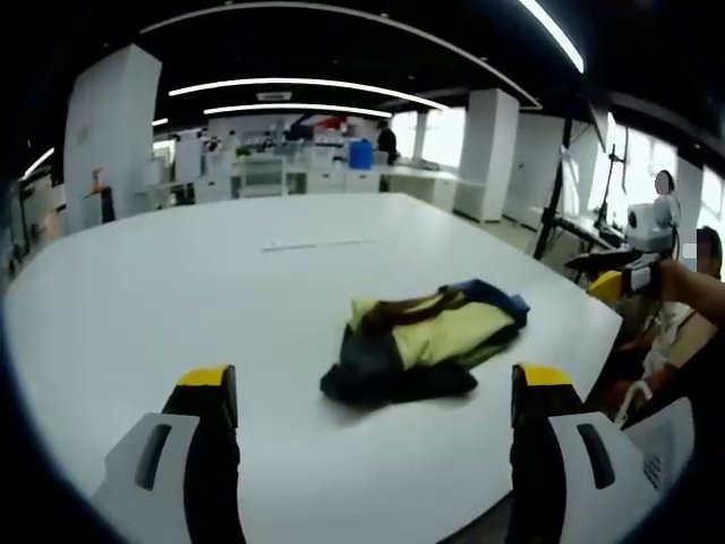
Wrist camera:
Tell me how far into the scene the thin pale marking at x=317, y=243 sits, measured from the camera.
That's 56.7 cm.
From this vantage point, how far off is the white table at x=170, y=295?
Approximately 31.4 cm.
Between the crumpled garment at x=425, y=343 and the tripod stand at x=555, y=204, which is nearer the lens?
The crumpled garment, by the look of it.
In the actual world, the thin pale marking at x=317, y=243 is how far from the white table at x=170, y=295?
That's roughly 35.7 cm.
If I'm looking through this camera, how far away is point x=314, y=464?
Point x=314, y=464 sits about 15.1 cm away.
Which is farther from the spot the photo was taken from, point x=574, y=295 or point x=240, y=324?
Point x=574, y=295 is the farther one.
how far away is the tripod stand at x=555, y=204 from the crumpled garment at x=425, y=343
They're about 83.6 cm apart.
